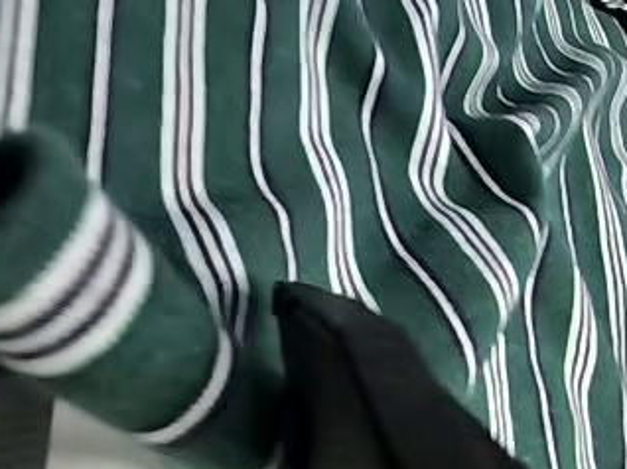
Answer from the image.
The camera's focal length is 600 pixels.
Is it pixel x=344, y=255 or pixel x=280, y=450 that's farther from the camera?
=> Pixel x=344, y=255, it's more distant.
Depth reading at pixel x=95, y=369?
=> Roughly 6.3cm from the viewpoint.
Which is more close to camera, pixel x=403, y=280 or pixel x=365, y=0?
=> I'd say pixel x=403, y=280.
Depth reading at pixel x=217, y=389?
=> I'd estimate 7.2cm.
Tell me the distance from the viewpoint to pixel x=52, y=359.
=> Maybe 6.1cm.
